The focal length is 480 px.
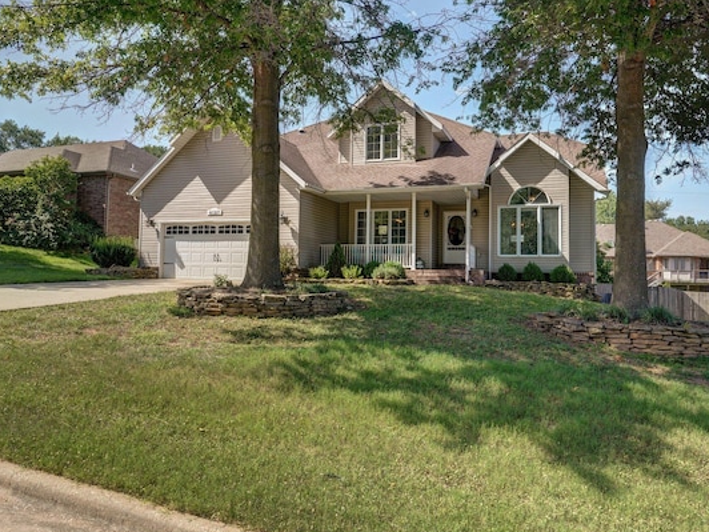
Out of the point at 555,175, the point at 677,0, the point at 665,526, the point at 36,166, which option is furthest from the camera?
the point at 36,166

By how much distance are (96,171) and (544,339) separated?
957 inches

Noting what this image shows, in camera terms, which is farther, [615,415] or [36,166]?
[36,166]

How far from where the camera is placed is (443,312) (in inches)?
352

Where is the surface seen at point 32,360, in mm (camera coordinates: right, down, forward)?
(-3643, 1072, 5669)

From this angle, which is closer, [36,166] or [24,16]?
[24,16]

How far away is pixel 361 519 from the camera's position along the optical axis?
2870 mm

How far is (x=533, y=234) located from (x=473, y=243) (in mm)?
2057

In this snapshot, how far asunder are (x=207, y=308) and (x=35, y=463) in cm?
511

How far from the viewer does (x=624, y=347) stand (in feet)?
22.7

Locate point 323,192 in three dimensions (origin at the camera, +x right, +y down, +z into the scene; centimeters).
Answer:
(-104, -247, 1623)

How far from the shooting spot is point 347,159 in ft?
58.1

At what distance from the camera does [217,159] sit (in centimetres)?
1725

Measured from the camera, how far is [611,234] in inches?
1611

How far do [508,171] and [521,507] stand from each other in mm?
14426

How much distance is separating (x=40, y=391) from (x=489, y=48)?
333 inches

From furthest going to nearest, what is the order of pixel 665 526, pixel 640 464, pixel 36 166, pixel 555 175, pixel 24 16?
pixel 36 166
pixel 555 175
pixel 24 16
pixel 640 464
pixel 665 526

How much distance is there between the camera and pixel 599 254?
22.0 meters

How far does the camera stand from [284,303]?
854 cm

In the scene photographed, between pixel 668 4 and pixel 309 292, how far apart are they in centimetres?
721

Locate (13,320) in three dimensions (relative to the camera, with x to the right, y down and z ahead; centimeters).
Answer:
(-530, 85, 781)

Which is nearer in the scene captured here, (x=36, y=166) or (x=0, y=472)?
(x=0, y=472)

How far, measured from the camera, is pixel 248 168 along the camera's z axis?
1679 centimetres
